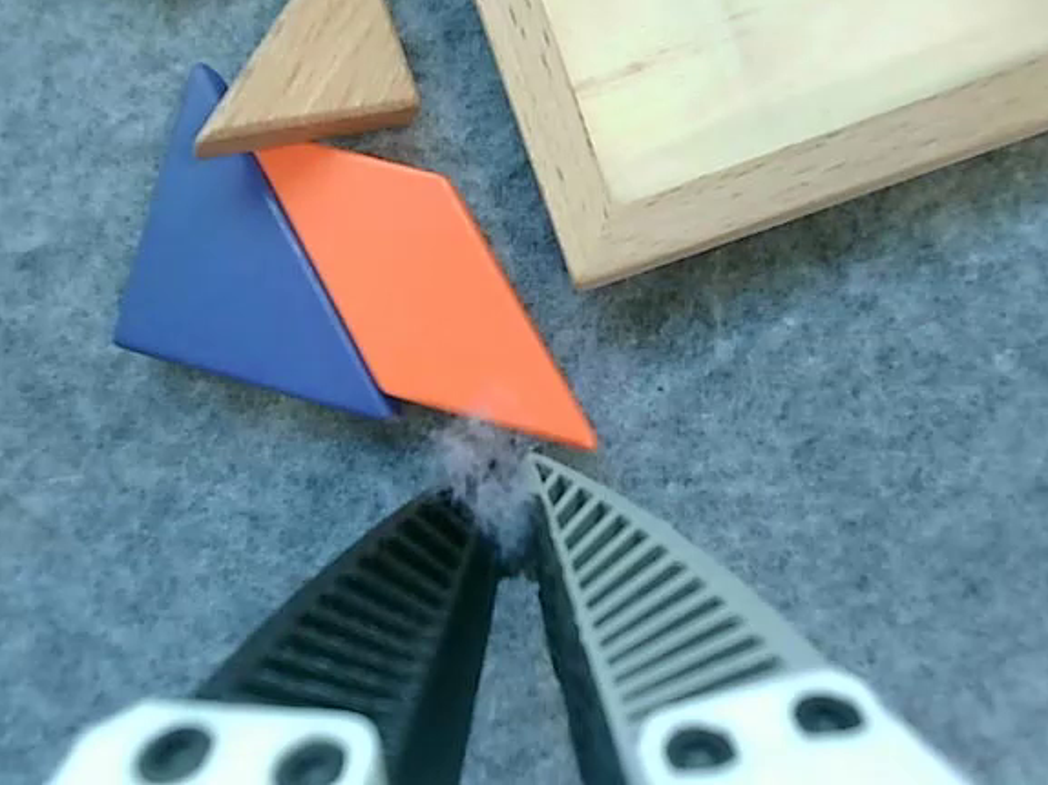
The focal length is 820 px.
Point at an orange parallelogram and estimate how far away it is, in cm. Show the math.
Location: (413, 293)
Edges: (354, 340), (496, 260)
Size in the image = √((496 − 354)² + (340 − 260)²) = 163 px
Real size ≈ 2.5 cm
Distance = focal length × real size ÷ size in the image = 820 × 2.5 ÷ 163 = 12.6 cm
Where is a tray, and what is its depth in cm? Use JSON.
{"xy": [787, 73], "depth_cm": 13.0}
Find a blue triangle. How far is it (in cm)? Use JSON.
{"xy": [223, 274], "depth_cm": 12.9}
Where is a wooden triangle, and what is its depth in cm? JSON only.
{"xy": [322, 57], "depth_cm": 12.6}
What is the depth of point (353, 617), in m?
0.09
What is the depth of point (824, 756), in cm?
6.6
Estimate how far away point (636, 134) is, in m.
0.13
